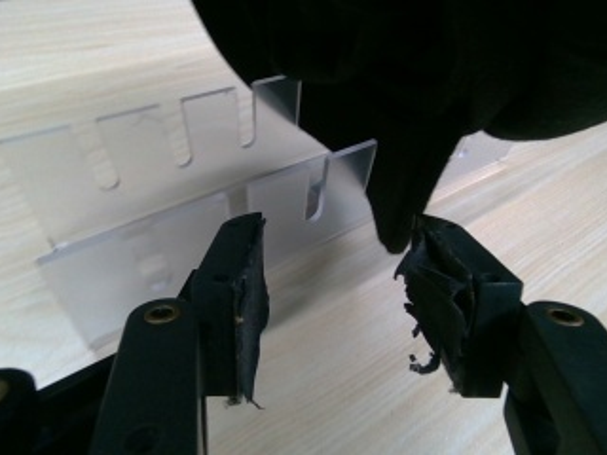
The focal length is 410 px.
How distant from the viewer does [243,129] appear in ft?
0.777

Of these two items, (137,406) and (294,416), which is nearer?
(137,406)

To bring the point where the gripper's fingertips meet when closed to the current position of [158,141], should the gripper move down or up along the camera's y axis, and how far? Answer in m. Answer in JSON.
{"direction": "up", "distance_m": 0.049}

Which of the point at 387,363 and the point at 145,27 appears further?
the point at 145,27

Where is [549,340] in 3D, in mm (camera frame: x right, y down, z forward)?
(38, 18, 64)

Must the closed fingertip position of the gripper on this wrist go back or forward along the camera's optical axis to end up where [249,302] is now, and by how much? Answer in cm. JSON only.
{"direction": "back", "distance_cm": 2.7}

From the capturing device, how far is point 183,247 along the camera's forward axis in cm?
16.2

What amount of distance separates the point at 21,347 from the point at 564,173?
359 millimetres

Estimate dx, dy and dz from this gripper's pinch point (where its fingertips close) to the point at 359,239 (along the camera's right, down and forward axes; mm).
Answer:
(23, 0, 128)

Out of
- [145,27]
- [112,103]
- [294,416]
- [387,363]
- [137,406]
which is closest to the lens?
[137,406]

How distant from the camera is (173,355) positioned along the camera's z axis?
0.062m

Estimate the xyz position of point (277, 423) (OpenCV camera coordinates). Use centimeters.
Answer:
(-1.1, 8.2, 17.2)

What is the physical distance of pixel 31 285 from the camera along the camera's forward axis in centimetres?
19.8

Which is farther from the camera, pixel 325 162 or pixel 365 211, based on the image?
pixel 365 211

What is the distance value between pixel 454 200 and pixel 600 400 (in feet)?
0.767

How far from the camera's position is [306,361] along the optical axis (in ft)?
0.627

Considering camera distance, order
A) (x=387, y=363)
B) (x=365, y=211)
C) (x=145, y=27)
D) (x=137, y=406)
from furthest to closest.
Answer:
(x=145, y=27), (x=365, y=211), (x=387, y=363), (x=137, y=406)

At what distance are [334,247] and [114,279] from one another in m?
0.121

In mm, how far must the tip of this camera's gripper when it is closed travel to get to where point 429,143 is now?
70

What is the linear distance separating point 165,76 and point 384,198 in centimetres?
22.3

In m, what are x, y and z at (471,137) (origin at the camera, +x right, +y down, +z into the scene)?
(0.102, -0.055, 0.249)

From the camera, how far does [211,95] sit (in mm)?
197

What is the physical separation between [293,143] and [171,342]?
7.95 inches

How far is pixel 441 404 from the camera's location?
18.6cm

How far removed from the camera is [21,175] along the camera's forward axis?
0.170m

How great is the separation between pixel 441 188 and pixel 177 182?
17.1 centimetres

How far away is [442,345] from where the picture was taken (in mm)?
89
